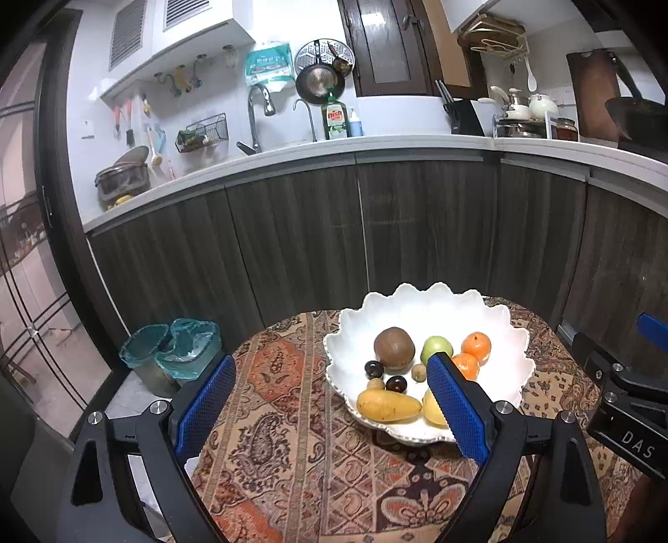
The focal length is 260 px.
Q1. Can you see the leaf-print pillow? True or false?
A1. False

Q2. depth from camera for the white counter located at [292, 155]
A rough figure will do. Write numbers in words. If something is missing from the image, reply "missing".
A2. Sixty-four centimetres

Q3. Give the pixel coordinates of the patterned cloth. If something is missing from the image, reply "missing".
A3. [292, 418]

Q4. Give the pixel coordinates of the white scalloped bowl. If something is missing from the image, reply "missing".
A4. [493, 318]

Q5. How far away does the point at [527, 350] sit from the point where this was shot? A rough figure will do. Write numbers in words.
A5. Thirty-two centimetres

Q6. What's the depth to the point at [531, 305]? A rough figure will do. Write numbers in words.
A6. Fifty-three centimetres

